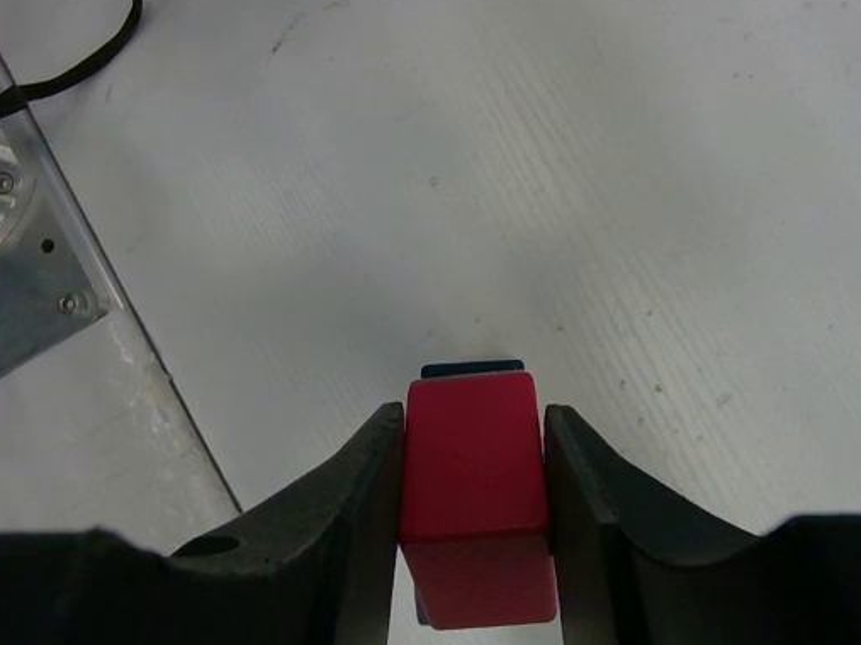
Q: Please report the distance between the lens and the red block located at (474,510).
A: approx. 13.4cm
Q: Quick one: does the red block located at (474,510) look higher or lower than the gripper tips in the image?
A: lower
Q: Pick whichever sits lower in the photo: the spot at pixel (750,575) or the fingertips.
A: the spot at pixel (750,575)
